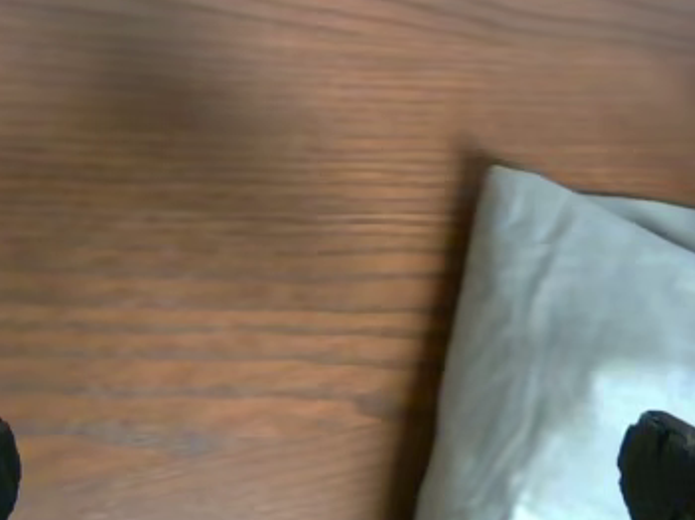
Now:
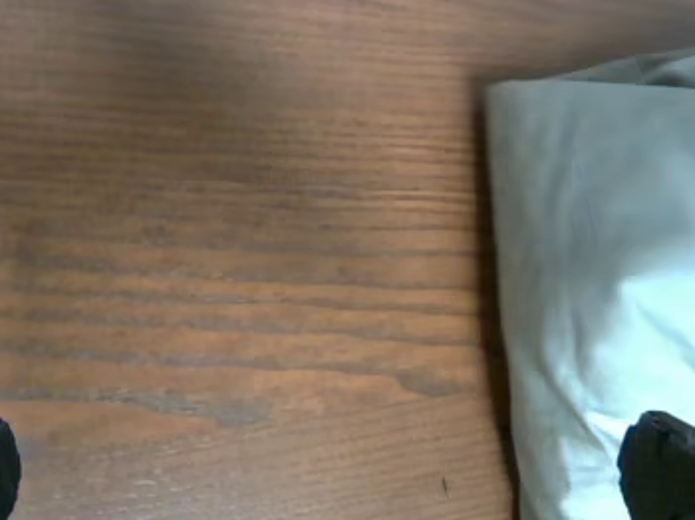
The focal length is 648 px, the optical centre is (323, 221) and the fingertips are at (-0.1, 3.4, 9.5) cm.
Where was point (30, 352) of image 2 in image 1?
out of view
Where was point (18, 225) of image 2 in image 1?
out of view
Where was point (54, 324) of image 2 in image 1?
[3, 359]
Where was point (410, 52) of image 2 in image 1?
[364, 77]
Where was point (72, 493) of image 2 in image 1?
out of view
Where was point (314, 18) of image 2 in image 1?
[269, 47]
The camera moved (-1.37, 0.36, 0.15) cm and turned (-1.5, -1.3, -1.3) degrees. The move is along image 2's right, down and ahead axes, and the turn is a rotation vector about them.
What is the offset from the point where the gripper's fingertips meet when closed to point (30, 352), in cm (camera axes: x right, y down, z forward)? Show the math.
Match in image 1: out of view, so can't triangulate
Depth ≈ 23.4 cm
Right of the camera = (x - centre x) * depth / focal length = (30 - 323) * 23.4 / 648 = -10.6 cm
Down from the camera = (y - centre y) * depth / focal length = (352 - 221) * 23.4 / 648 = 4.7 cm
Offset = (right, down, depth) - fingertips = (-10.6, 4.7, 23.4) - (-0.1, 3.4, 9.5) = (-10.5, 1.3, 13.9) cm
Is that point where the fingertips would close? no
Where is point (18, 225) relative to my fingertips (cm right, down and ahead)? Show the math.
Match in image 1: out of view, so can't triangulate
Depth ≈ 24.4 cm
Right of the camera = (x - centre x) * depth / focal length = (18 - 323) * 24.4 / 648 = -11.5 cm
Down from the camera = (y - centre y) * depth / focal length = (225 - 221) * 24.4 / 648 = 0.2 cm
Offset = (right, down, depth) - fingertips = (-11.5, 0.2, 24.4) - (-0.1, 3.4, 9.5) = (-11.4, -3.2, 14.9) cm
Is that point where the fingertips would close? no
